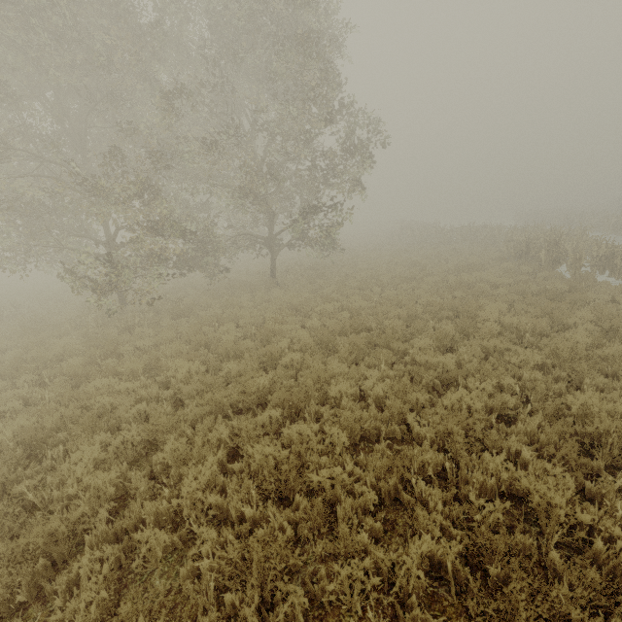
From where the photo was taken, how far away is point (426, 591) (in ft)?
10.7

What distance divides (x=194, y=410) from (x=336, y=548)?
3.68 meters

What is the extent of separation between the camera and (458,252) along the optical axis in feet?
75.1

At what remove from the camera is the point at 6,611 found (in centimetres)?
330

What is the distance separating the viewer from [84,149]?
39.7ft

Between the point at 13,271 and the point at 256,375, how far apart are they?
11.0 m

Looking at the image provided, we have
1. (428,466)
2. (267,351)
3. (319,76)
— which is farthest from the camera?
(319,76)

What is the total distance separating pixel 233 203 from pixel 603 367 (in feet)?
43.1

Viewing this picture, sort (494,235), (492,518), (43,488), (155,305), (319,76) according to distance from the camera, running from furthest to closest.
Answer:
(494,235) > (155,305) > (319,76) > (43,488) > (492,518)

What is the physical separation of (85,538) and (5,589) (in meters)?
0.71

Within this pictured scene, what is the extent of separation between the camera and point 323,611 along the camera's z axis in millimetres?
3166

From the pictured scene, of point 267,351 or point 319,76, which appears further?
point 319,76

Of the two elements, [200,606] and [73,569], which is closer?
[200,606]

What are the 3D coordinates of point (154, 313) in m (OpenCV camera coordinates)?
(-6.25, 0.10, 12.38)

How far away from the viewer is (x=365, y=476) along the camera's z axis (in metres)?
4.44

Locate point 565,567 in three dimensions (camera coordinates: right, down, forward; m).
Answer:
(2.47, 2.49, 3.02)

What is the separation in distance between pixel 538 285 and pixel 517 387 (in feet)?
29.3

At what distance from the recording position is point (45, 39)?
860 cm

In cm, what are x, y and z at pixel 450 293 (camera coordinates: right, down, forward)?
(574, -70, 1279)

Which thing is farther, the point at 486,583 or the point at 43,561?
the point at 43,561

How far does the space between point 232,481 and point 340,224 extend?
1214 centimetres

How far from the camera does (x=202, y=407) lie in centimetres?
627
